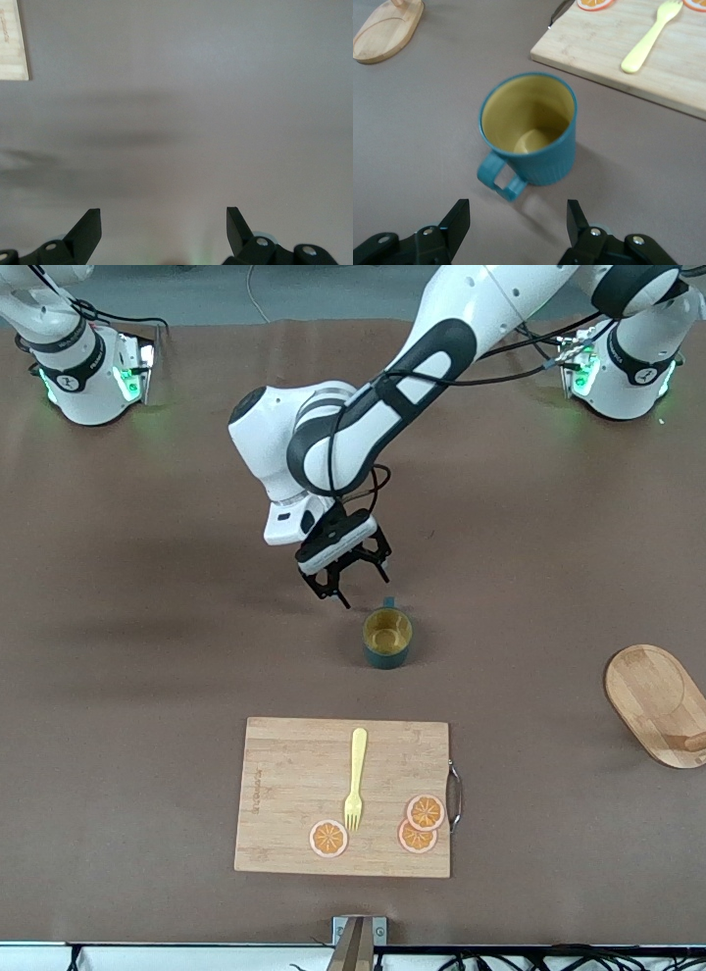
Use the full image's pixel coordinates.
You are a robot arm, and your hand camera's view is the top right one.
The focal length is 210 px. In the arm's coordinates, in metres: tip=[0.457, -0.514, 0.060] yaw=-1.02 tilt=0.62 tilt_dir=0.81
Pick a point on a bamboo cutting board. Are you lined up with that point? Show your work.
Bamboo cutting board: pixel (612, 52)
Spot straight below the gripper: (533, 225)
Error right in the picture ≈ 0.117 m
Error up in the picture ≈ 0.213 m
Picture right, in the arm's axes = (cos(yaw), sin(yaw)) = (cos(-1.02), sin(-1.02)) = (0.523, -0.852)
Picture up, in the arm's axes = (-sin(yaw), cos(yaw)) = (0.852, 0.523)
Move = error right × picture right + error up × picture up = 0.117 × (0.523, -0.852) + 0.213 × (0.852, 0.523) = (0.243, 0.012) m
New position = tip + move = (0.457, -0.514) + (0.243, 0.012) = (0.700, -0.502) m
Length of the move = √(0.243² + 0.012²) = 0.243 m
Lined up (within 0.02 m)? 0.243 ≥ 0.02, so no
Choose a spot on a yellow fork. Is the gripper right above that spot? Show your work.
Yellow fork: pixel (651, 39)
Spot straight below the gripper: (533, 225)
Error right in the picture ≈ 0.169 m
Error up in the picture ≈ 0.223 m
Picture right, in the arm's axes = (cos(yaw), sin(yaw)) = (cos(-1.02), sin(-1.02)) = (0.523, -0.852)
Picture up, in the arm's axes = (-sin(yaw), cos(yaw)) = (0.852, 0.523)
Move = error right × picture right + error up × picture up = 0.169 × (0.523, -0.852) + 0.223 × (0.852, 0.523) = (0.278, -0.027) m
New position = tip + move = (0.457, -0.514) + (0.278, -0.027) = (0.735, -0.541) m
Length of the move = √(0.278² + (-0.027)²) = 0.279 m
Lined up (within 0.02 m)? 0.279 ≥ 0.02, so no
